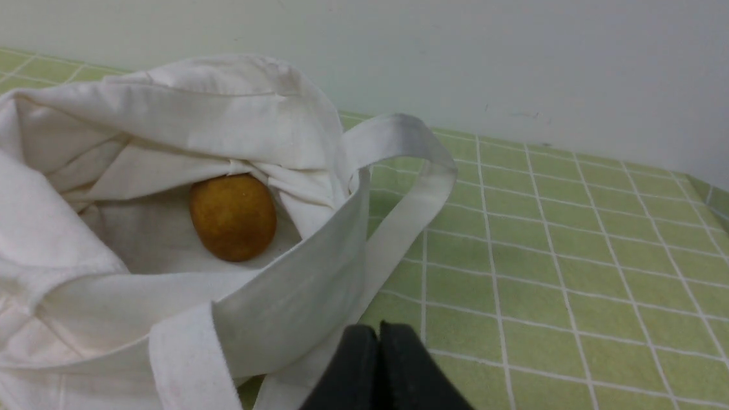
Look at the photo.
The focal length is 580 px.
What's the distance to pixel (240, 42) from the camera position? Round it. ~0.55 m
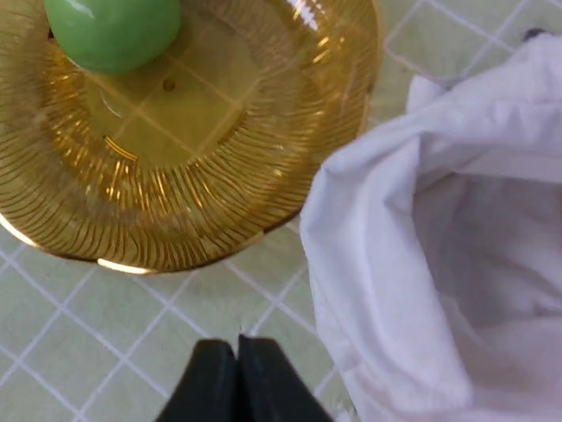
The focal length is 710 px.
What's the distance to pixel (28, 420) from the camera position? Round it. ~0.38 m
